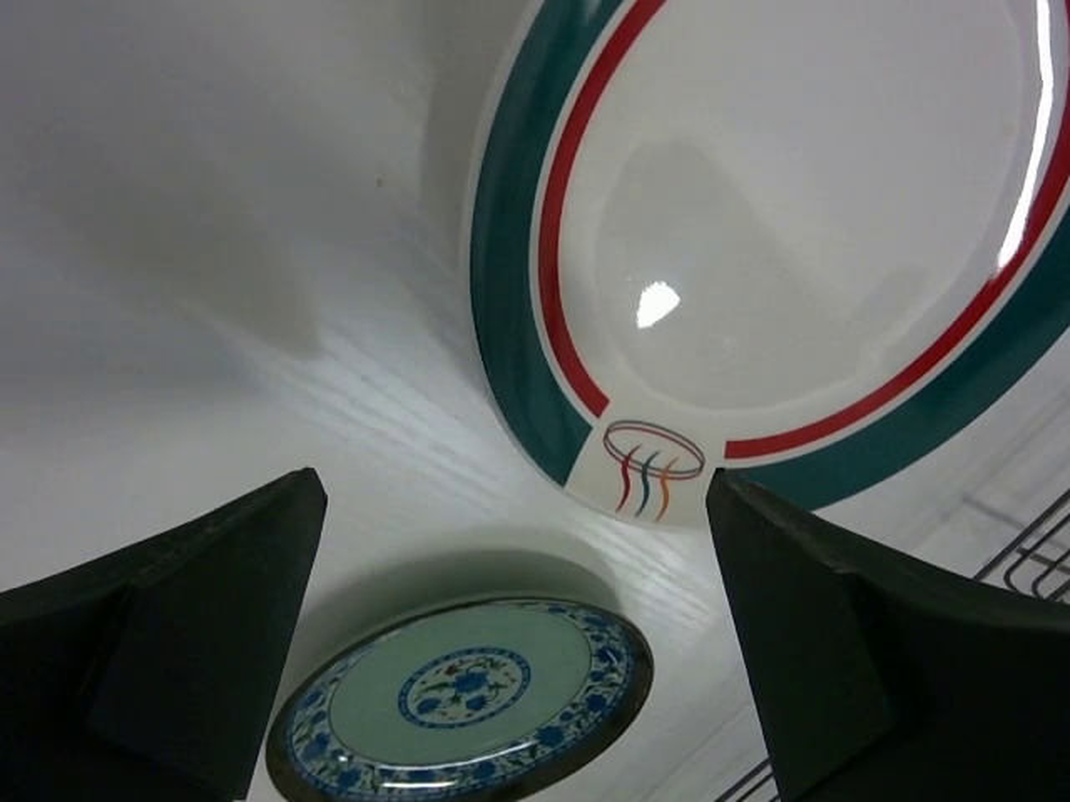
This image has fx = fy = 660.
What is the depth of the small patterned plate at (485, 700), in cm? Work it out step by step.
Actual size: about 14.5 cm
Edge pixels: (287, 701), (643, 697)
Apparent size = sqrt((643 - 287)^2 + (701 - 697)^2) = 356 px
Distance = focal length * actual size / apparent size = 660 * 14.5 / 356 = 26.9 cm
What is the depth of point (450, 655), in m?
0.249
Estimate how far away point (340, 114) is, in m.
0.137
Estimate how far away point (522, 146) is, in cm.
13.5
